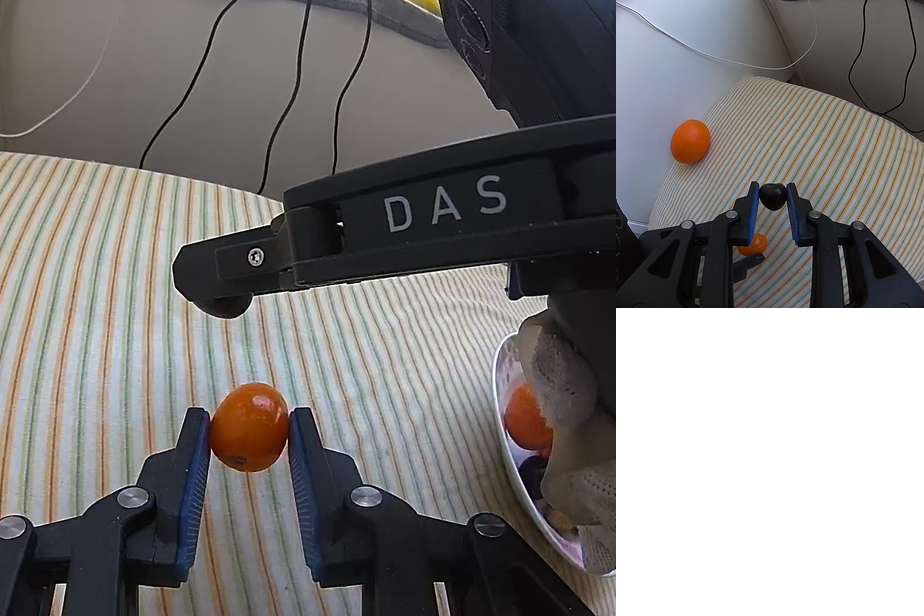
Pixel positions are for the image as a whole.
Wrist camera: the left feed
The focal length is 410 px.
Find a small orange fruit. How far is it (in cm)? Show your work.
Location: (250, 435)
Edge pixels: (235, 471), (264, 383)
Apparent size = √((264 − 235)² + (471 − 383)²) = 93 px
Physical size ≈ 2.9 cm
Depth = focal length × physical size ÷ apparent size = 410 × 2.9 ÷ 93 = 12.8 cm
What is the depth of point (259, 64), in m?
0.333
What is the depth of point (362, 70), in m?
0.349
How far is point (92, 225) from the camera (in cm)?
21.0
